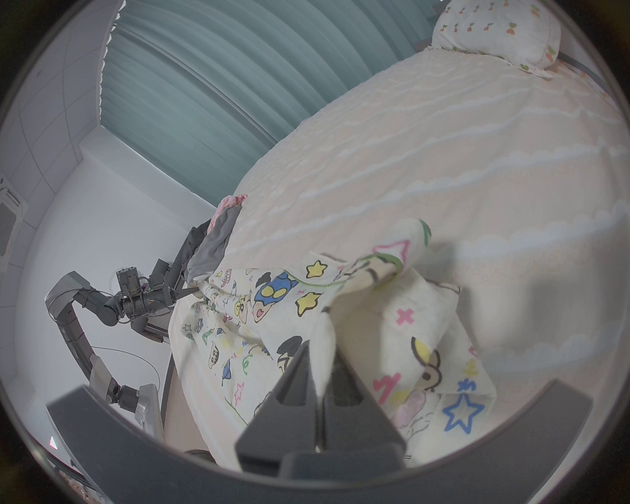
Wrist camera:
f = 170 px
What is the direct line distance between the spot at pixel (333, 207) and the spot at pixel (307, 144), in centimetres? 42.2 centimetres.
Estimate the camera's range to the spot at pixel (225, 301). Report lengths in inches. 10.8 inches.
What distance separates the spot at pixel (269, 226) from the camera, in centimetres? 35.5 centimetres.
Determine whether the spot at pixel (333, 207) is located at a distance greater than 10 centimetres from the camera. Yes.
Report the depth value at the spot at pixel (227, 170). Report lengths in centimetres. 174.3 centimetres.
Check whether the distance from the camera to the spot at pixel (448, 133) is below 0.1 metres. No.
